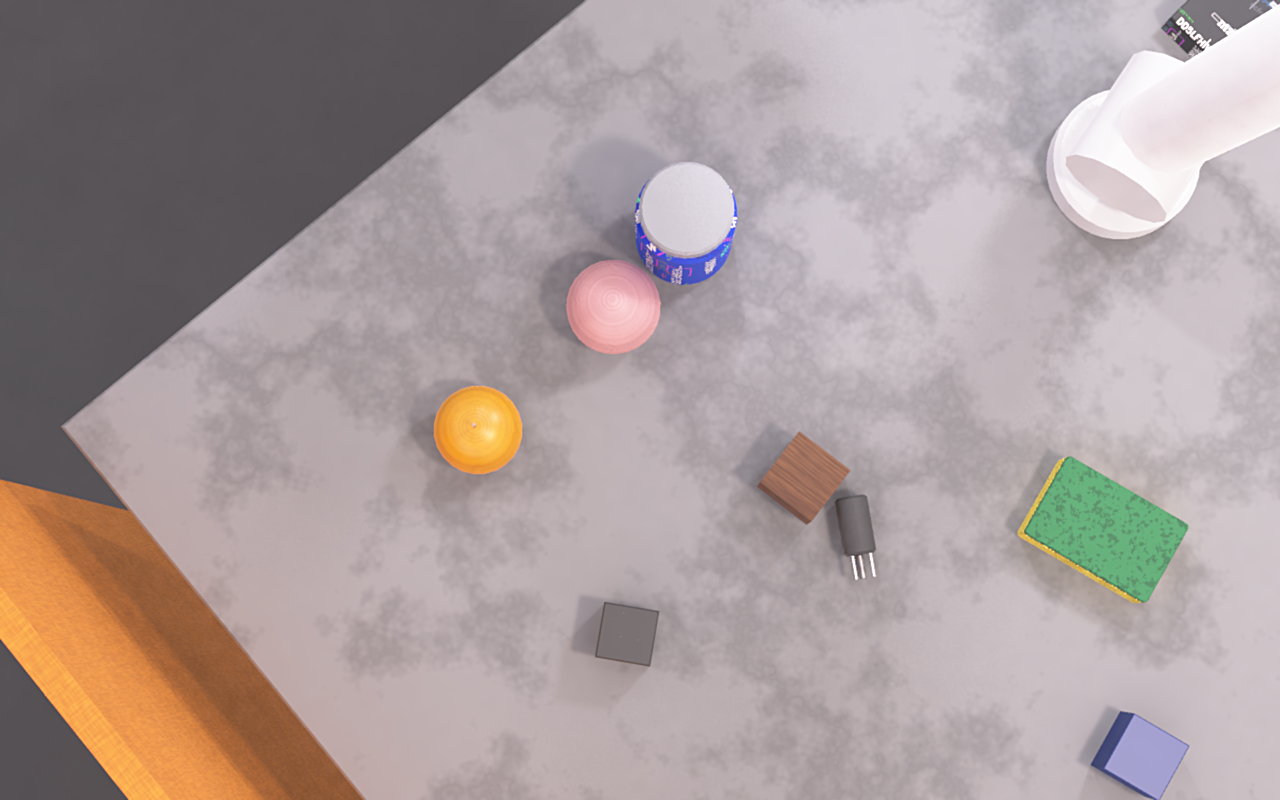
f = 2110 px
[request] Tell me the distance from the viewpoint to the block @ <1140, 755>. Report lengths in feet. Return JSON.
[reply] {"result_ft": 4.8}
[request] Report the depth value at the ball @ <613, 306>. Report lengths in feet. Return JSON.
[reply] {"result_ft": 4.8}
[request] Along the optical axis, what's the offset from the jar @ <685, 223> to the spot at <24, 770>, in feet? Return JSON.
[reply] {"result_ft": 2.4}
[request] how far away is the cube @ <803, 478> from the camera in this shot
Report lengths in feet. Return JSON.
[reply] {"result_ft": 4.8}
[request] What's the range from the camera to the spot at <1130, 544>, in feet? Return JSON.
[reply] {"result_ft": 4.9}
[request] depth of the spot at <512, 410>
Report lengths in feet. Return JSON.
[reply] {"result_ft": 4.9}
